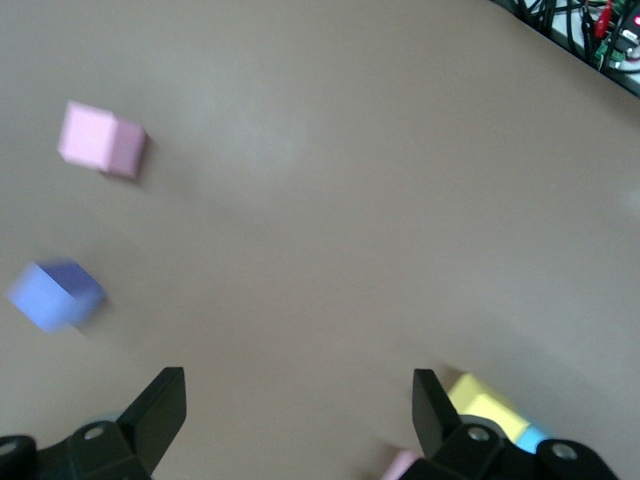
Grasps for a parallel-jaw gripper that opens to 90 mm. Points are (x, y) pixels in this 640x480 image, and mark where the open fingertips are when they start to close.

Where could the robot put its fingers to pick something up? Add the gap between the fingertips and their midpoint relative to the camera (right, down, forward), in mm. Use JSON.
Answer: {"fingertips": [[100, 177], [115, 109]], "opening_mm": 88, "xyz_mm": [-273, -128, 489]}

